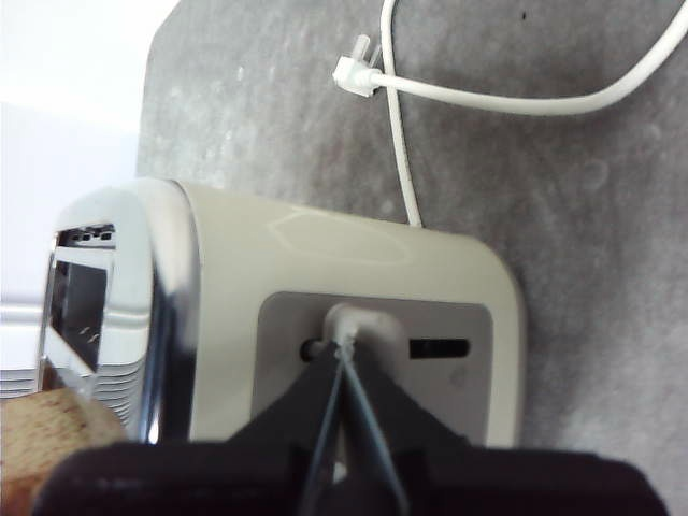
pixel [205, 58] or pixel [625, 67] nearer to camera
=> pixel [625, 67]
If you stretched a string from pixel [625, 67] straight to pixel [459, 443], how long would it be? A rough figure will do.
=> 21 cm
Report the depth value at pixel [176, 255]. A rough figure will do.
=> 13 cm
What distance separates pixel [533, 122] from the camera? A rough figure will do.
=> 25 cm
Camera distance of pixel [254, 135]? A rough figure will do.
=> 53 cm
How far is it from pixel [254, 135] over to pixel [373, 113]? A rough figure will do.
=> 21 cm
Find the distance between pixel [373, 113] and the camera. A rough figure will do.
=> 36 cm
If you stretched a string from pixel [176, 255] straight to pixel [205, 58], how long would it be? A rough figure will do.
=> 62 cm
